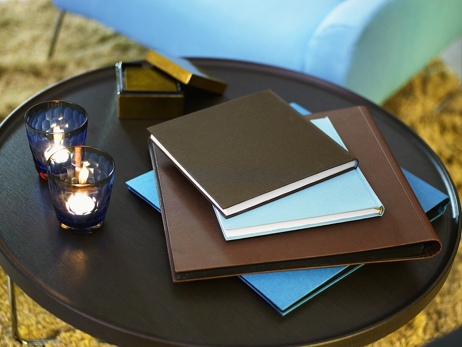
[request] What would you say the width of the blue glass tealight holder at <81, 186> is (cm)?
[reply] 6.9 centimetres.
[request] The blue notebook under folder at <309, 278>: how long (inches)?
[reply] 12.9 inches.
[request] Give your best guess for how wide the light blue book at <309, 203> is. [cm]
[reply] 16.6 centimetres.
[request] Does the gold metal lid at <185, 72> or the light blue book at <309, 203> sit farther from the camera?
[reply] The gold metal lid.
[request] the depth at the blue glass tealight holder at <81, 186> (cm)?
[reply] 74.3 centimetres.
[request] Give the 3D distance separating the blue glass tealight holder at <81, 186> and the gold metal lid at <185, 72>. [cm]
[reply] 31.8 centimetres.
